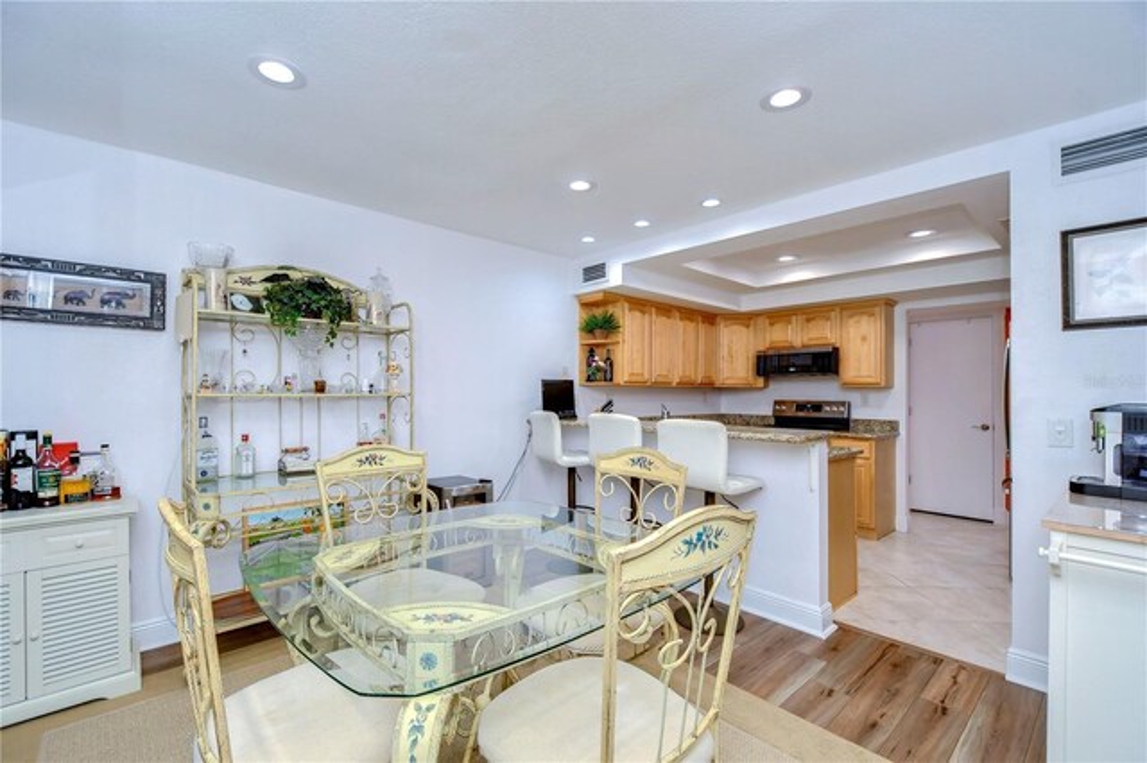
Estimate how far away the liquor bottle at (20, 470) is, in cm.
218.9
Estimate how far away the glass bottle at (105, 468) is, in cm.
244.7
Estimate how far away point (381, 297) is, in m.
3.260
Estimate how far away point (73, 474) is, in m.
2.328
